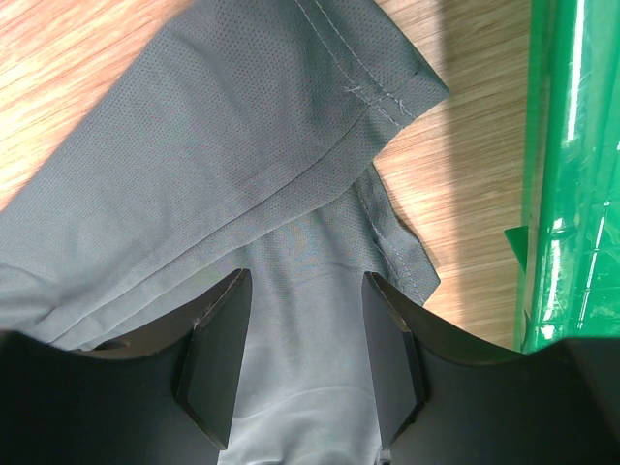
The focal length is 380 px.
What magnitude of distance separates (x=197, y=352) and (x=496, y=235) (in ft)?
0.51

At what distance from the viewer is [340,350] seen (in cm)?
25.8

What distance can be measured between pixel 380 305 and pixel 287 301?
131mm

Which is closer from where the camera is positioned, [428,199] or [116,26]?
[116,26]

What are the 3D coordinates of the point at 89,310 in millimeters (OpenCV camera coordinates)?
(-155, 55, 262)

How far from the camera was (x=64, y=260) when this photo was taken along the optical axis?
232 millimetres

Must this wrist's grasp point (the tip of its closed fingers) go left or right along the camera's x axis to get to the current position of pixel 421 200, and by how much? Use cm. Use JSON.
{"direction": "right", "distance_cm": 5.4}

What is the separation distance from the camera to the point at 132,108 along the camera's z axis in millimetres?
163

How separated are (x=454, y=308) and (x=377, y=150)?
0.364 feet

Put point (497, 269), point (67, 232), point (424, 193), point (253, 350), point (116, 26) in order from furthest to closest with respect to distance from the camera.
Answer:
point (253, 350) > point (67, 232) > point (497, 269) > point (424, 193) > point (116, 26)

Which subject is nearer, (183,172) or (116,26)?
(116,26)

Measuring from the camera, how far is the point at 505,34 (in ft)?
0.42

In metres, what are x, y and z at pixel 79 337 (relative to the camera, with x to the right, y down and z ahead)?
(-0.176, 0.080, 0.286)

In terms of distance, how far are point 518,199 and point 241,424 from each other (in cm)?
30.4

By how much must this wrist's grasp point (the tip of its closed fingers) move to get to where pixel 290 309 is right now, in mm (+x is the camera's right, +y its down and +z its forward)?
(-10, 30, 87)

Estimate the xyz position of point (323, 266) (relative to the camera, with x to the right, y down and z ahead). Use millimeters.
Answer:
(6, 19, 210)

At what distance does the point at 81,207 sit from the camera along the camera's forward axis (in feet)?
0.67

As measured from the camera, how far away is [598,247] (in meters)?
0.17

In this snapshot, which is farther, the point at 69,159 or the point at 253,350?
the point at 253,350

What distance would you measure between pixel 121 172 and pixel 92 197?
27 mm

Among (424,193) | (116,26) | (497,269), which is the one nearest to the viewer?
(116,26)

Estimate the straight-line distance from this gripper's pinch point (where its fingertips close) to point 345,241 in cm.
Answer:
5.3

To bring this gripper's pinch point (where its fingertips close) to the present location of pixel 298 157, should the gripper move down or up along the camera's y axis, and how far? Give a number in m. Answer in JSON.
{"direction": "up", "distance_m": 0.051}

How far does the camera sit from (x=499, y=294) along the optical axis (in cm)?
20.7

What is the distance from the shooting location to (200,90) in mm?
155

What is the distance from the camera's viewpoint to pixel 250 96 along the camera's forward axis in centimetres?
15.4

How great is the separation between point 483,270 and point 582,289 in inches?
2.00
